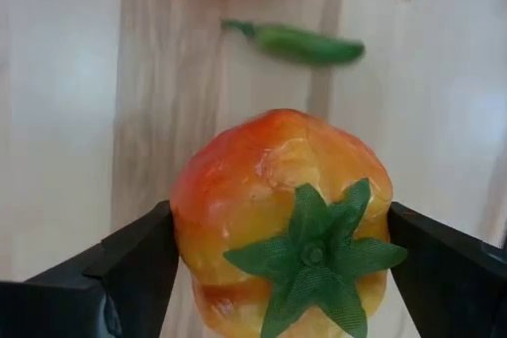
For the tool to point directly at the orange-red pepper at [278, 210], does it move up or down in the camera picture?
Up.
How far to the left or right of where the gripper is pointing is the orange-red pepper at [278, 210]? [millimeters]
Left: 3 mm.
